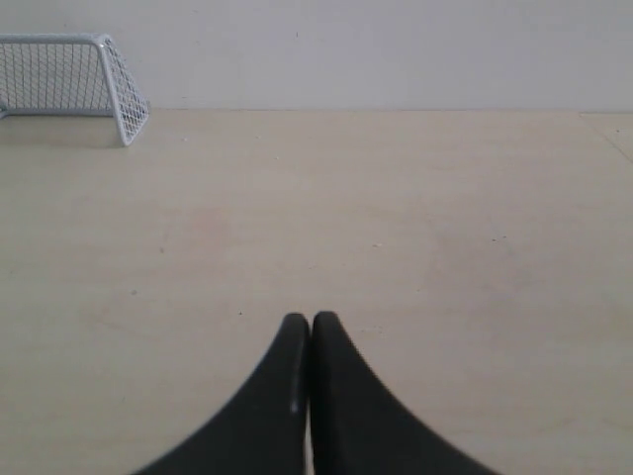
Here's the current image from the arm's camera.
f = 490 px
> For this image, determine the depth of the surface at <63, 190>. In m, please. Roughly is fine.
0.50m
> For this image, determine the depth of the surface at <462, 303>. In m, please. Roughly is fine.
0.38m
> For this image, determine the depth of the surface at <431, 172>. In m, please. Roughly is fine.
0.54m
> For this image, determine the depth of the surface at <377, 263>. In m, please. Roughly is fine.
0.41m
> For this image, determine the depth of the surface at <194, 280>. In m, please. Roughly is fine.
0.39m
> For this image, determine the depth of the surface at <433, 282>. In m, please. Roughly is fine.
0.40m
